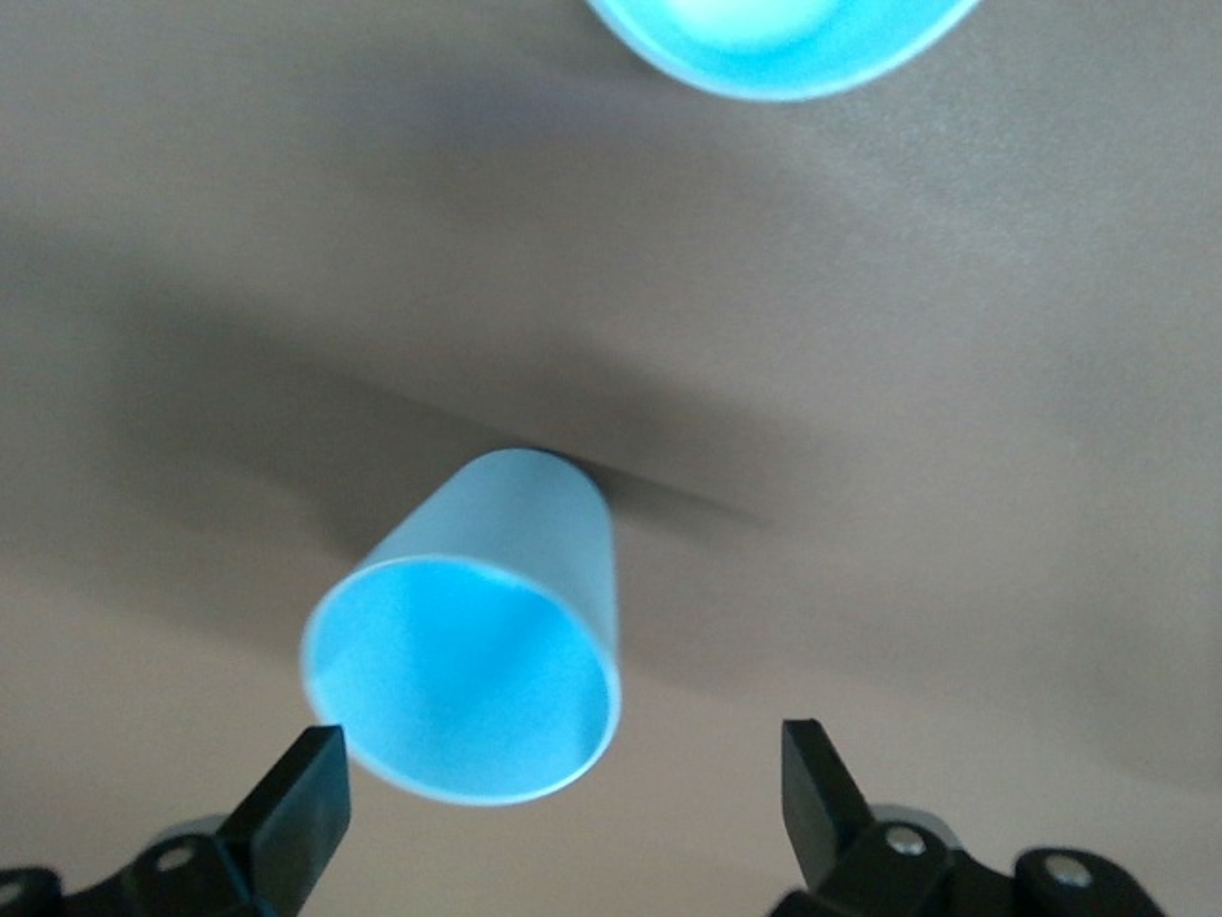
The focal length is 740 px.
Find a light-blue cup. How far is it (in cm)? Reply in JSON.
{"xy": [461, 654], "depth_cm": 23.2}
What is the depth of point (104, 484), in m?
0.262
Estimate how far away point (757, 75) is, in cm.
13.1
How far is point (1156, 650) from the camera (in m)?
0.247
